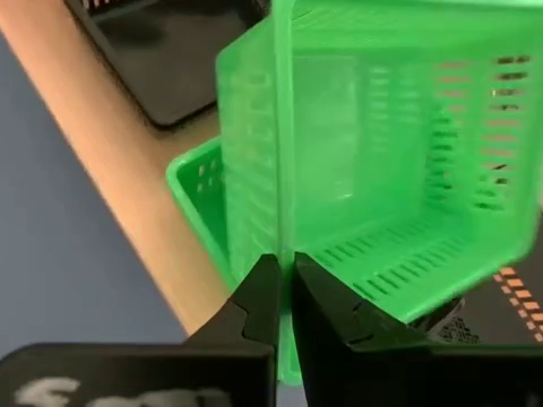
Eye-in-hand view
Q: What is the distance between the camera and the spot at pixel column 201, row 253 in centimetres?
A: It's about 22.0 centimeters away.
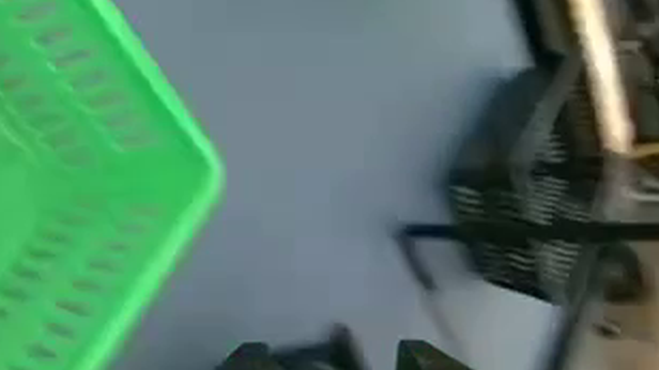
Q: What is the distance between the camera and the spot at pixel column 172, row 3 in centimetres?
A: It's about 26.8 centimeters away.
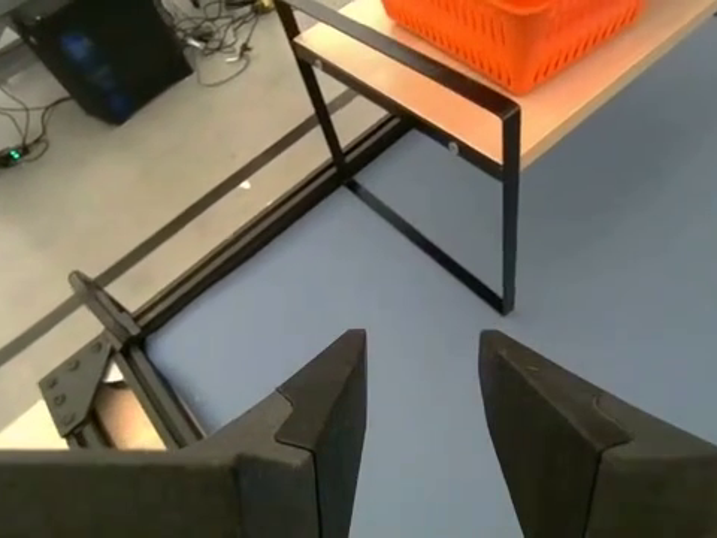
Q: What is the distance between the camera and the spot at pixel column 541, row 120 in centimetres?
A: It's about 24.3 centimeters away.
